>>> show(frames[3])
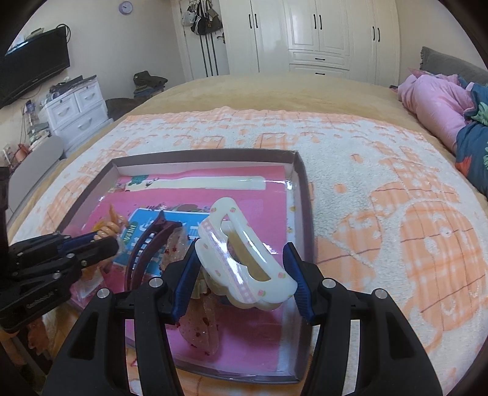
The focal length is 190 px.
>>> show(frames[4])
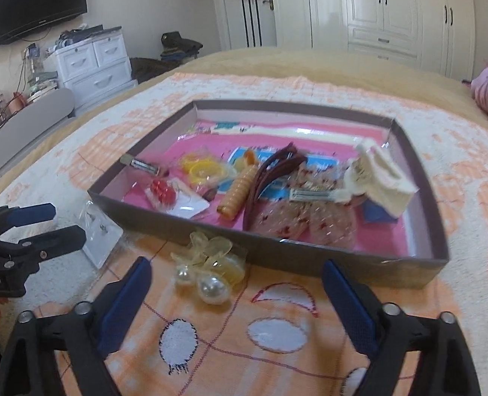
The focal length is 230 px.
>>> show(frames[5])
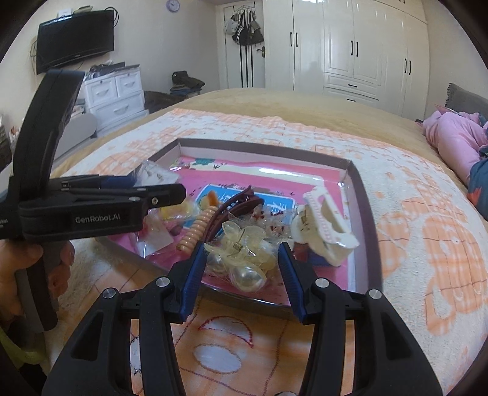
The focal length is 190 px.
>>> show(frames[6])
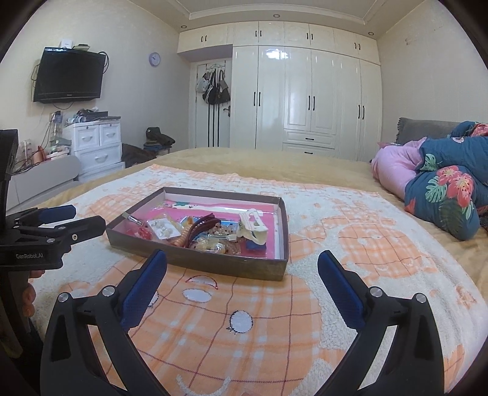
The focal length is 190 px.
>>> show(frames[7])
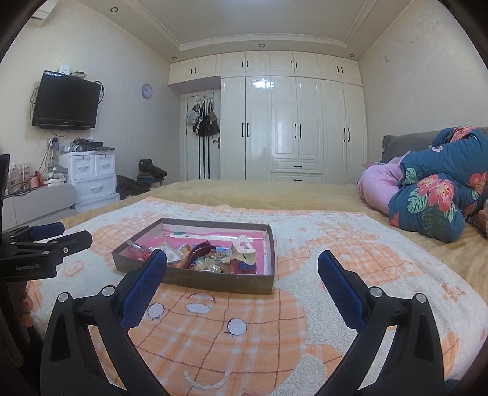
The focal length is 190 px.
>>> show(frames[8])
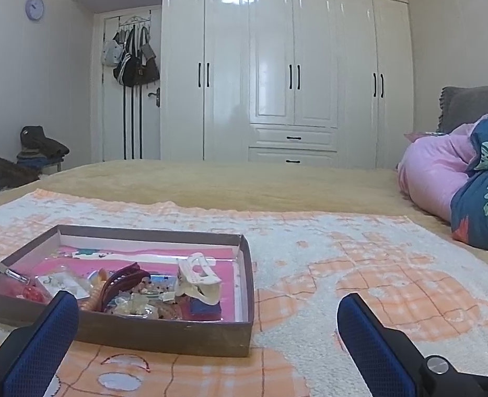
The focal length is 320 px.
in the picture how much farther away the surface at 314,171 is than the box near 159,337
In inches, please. 53.0in
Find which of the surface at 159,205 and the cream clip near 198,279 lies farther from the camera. the surface at 159,205
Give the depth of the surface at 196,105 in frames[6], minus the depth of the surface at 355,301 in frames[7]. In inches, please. 122.6in
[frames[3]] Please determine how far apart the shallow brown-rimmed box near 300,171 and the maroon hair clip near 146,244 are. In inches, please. 6.8in
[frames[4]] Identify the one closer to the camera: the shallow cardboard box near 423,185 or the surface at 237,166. the shallow cardboard box near 423,185
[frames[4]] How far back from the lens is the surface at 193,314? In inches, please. 5.2in
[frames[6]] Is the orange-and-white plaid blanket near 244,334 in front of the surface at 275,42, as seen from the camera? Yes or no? yes
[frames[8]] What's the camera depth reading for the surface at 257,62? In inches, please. 105.0in
